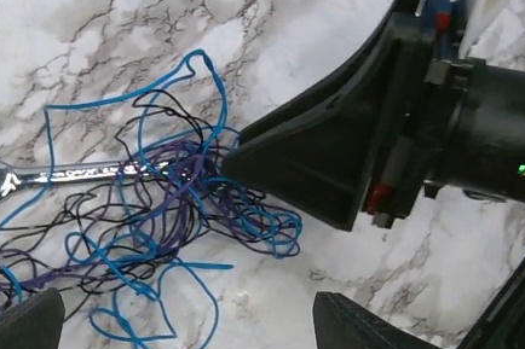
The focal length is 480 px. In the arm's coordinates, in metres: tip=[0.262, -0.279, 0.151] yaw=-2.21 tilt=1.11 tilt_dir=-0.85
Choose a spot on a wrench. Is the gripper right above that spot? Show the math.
Wrench: pixel (10, 179)
Spot straight below the gripper: (108, 320)
Error right in the image ≈ -0.057 m
Error up in the image ≈ 0.076 m
Image right, in the arm's axes = (cos(yaw), sin(yaw)) = (cos(-2.21), sin(-2.21)) = (-0.597, -0.803)
Image up, in the arm's axes = (-sin(yaw), cos(yaw)) = (0.803, -0.597)
Move = error right × image right + error up × image up = -0.057 × (-0.597, -0.803) + 0.076 × (0.803, -0.597) = (0.095, 0.000) m
Goal = tip + move = (0.262, -0.279) + (0.095, 0.000) = (0.357, -0.279) m
Distance to move = √(0.095² + 0.000²) = 0.095 m
Lined up (within 0.02 m)? 0.095 ≥ 0.02, so no
